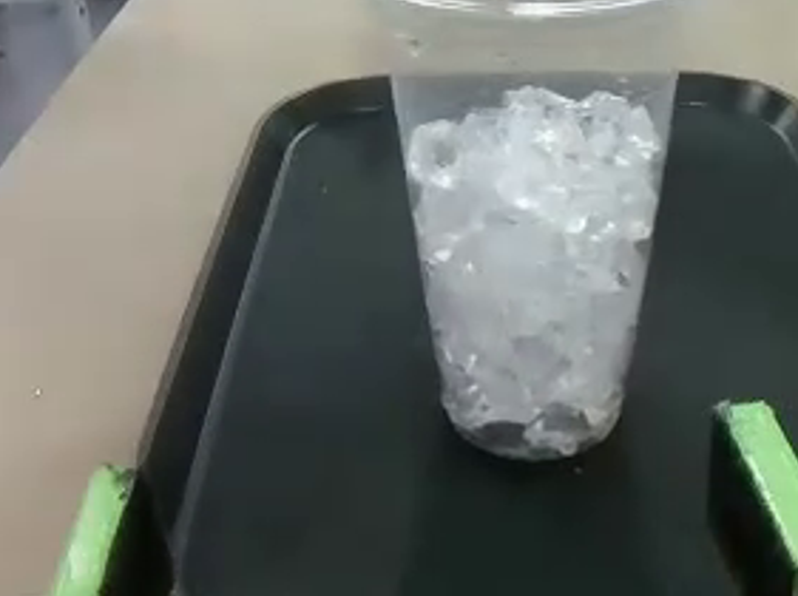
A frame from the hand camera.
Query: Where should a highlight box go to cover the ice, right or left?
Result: right
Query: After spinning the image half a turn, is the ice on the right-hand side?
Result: no
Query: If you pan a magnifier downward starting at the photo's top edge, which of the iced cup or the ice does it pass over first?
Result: the iced cup
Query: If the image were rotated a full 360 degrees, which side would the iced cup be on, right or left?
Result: right
